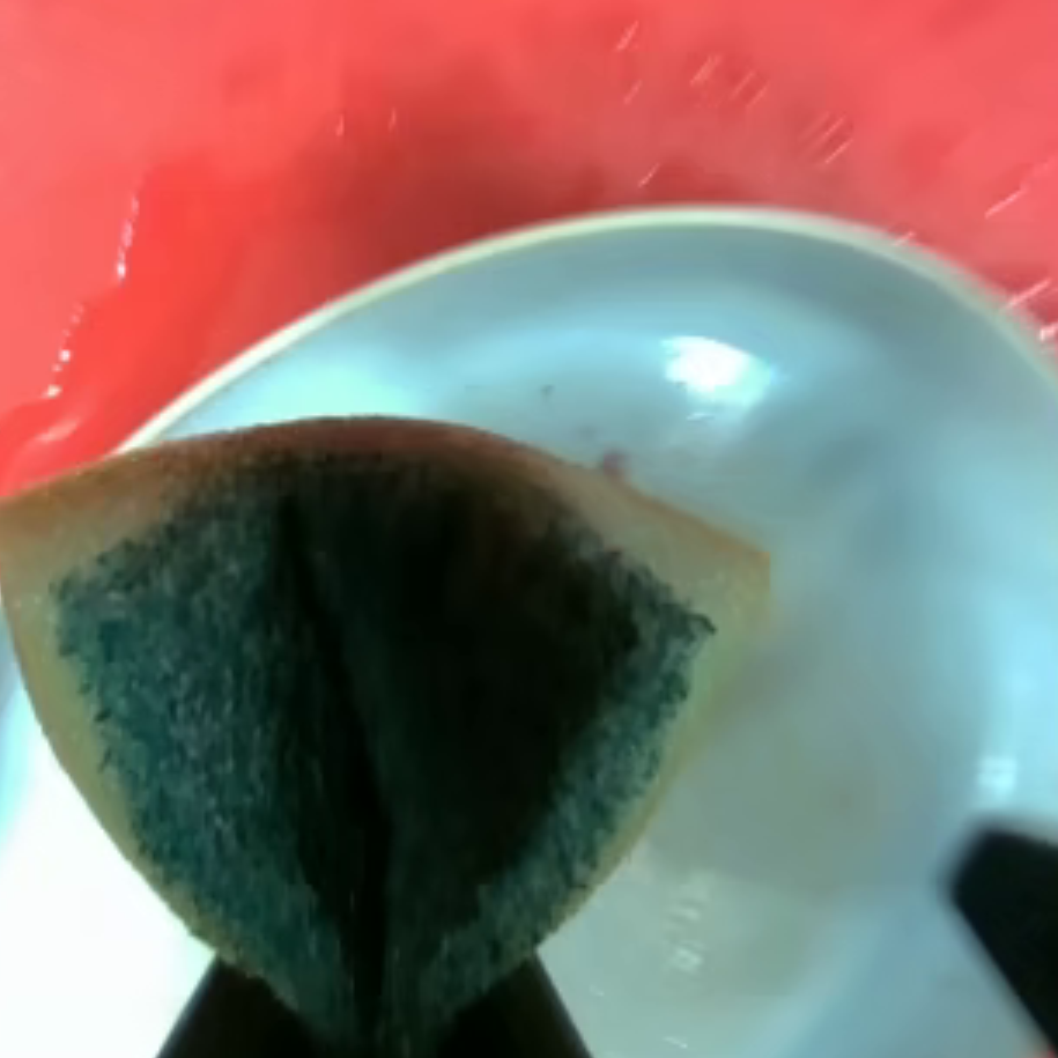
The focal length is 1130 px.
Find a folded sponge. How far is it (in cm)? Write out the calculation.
Pixel: (376, 702)
Edge pixels: (115, 459), (618, 858)
Apparent size = sqrt((618 - 115)**2 + (858 - 459)**2) = 642 px
True size ~ 4.4 cm
Distance = focal length * true size / apparent size = 1130 * 4.4 / 642 = 7.7 cm
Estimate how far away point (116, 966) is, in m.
0.151
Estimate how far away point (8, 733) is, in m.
0.139
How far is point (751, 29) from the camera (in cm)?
14.1
